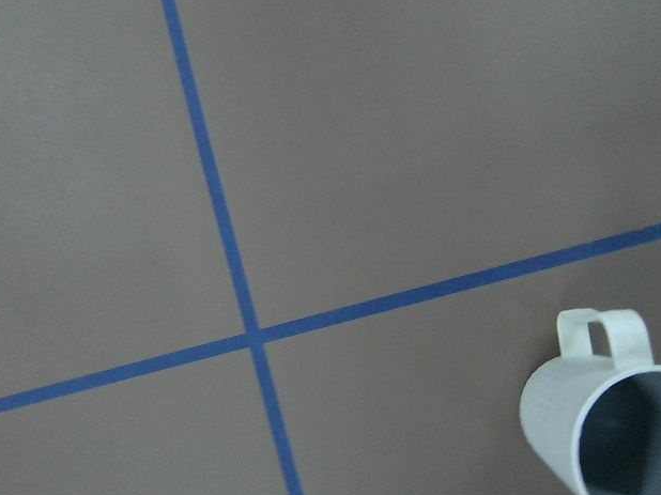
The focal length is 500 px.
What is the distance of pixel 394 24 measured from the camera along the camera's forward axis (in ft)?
1.16

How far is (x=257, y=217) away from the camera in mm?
349

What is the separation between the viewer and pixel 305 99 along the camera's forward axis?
13.94 inches

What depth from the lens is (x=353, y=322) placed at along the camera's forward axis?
1.101 feet

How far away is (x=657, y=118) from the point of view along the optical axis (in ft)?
1.08

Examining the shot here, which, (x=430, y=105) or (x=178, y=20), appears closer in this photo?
(x=430, y=105)

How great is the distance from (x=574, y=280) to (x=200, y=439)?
0.891 ft

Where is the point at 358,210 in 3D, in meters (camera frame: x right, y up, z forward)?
(0.020, 0.026, 0.343)

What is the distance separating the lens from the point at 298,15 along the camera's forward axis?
1.183ft

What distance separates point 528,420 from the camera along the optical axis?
11.90 inches

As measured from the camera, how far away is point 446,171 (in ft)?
1.11

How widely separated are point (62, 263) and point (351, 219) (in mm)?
211

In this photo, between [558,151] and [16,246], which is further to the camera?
[16,246]

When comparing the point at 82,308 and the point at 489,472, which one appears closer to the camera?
the point at 489,472

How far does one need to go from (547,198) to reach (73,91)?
0.35 metres

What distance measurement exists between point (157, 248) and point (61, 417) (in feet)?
0.45

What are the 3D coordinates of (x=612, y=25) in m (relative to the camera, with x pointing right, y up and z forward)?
(0.192, 0.152, 0.339)

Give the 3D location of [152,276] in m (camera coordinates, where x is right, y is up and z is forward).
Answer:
(-0.126, -0.020, 0.352)

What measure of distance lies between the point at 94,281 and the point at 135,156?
0.311 ft

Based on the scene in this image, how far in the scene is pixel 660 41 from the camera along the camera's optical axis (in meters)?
0.34

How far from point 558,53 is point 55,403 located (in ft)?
1.40
